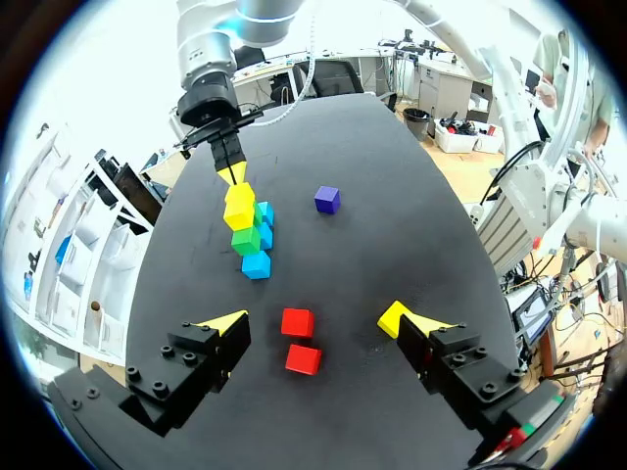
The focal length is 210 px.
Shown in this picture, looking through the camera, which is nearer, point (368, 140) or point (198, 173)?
point (368, 140)

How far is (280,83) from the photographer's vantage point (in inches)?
74.02

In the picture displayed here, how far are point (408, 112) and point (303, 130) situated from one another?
1686 millimetres

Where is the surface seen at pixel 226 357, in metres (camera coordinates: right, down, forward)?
(-0.041, 0.051, 0.071)

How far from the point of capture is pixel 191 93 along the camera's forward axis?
16.7cm

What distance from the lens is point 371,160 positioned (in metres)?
0.40

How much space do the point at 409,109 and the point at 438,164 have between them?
63.6cm

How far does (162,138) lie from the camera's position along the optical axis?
6.099 ft

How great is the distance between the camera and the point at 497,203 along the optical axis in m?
0.45

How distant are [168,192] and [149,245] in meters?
1.22

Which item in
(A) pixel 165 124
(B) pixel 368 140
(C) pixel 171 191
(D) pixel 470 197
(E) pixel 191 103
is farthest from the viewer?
(A) pixel 165 124

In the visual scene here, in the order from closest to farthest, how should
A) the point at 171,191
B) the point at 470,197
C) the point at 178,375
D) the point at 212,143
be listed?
the point at 178,375 < the point at 212,143 < the point at 171,191 < the point at 470,197

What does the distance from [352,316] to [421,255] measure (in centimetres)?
13.1

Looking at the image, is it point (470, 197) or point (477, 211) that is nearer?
point (477, 211)

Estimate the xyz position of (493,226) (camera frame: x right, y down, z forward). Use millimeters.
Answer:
(530, -39, 480)

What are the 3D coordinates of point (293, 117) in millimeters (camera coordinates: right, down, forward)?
(-94, -387, 573)

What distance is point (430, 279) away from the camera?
0.816 ft

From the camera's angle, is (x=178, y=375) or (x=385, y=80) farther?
(x=385, y=80)

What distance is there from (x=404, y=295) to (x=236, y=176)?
0.931 feet

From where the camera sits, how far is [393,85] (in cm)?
209.6

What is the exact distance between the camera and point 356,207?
33.4cm

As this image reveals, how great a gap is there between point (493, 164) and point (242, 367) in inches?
93.61

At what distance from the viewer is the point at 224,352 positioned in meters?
0.07
